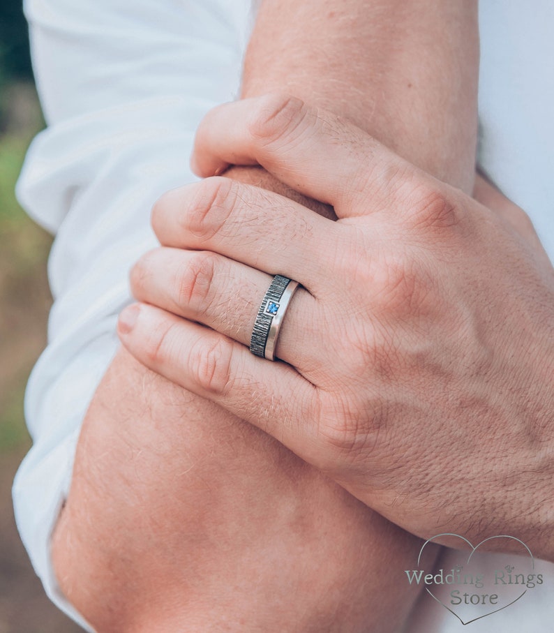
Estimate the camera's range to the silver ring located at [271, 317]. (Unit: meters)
approximately 0.232 m
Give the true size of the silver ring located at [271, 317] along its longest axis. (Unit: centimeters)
approximately 2.1 cm
